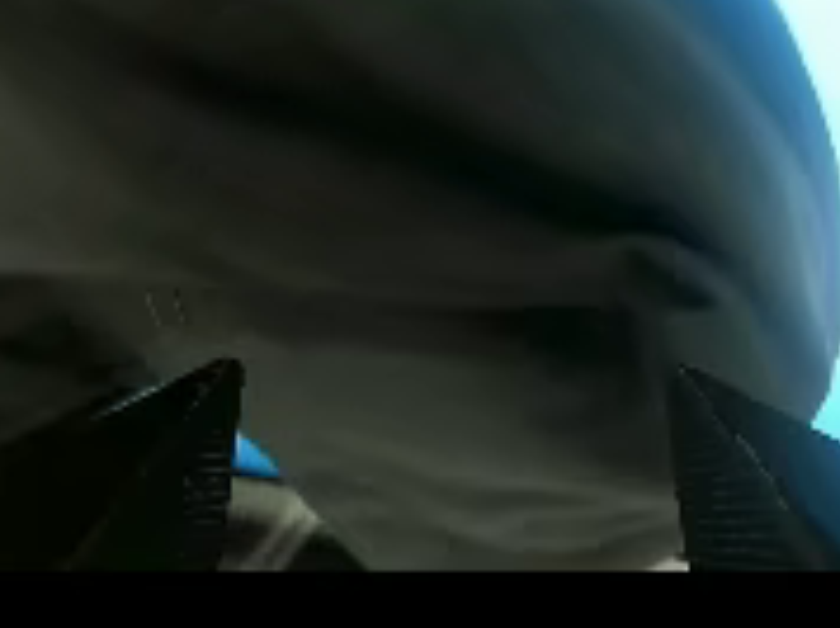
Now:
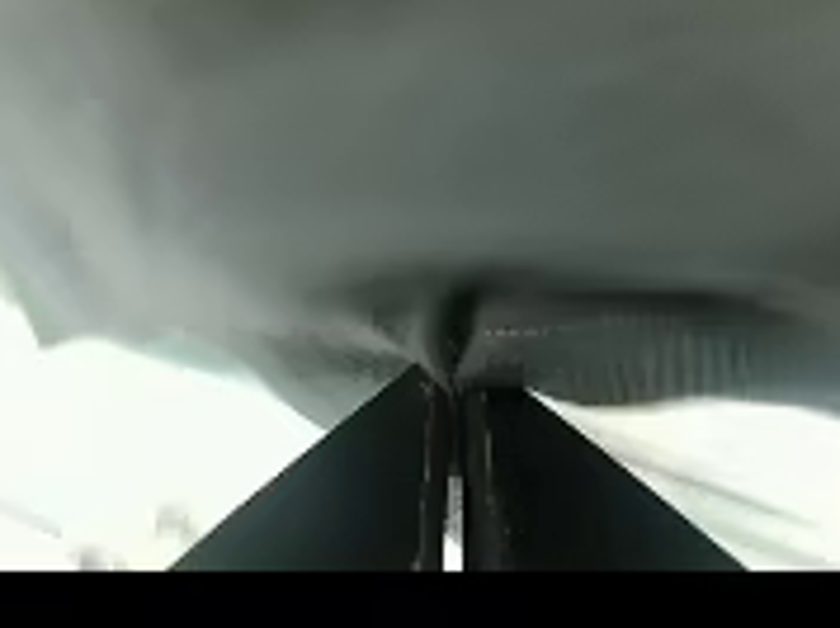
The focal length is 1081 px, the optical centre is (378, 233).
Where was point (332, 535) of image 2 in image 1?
on the gripper
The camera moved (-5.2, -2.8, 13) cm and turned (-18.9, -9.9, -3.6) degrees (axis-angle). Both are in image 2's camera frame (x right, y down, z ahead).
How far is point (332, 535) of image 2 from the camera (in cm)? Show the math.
In image 1: it moves with the camera, so can't triangulate
Estimated depth ~ 10.4 cm
